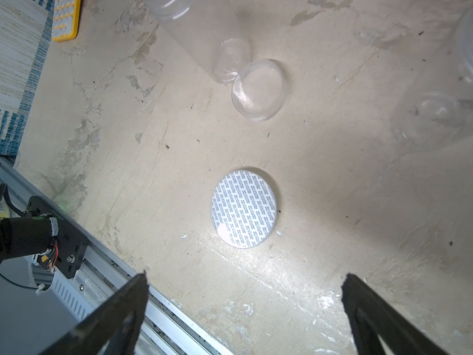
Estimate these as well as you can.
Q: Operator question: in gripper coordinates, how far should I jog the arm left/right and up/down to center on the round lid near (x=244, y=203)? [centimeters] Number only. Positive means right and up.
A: -0.4, -4.4
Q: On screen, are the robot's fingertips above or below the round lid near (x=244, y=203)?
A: below
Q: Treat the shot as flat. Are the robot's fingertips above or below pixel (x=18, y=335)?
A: above
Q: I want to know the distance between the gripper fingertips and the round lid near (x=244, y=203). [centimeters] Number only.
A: 14.1
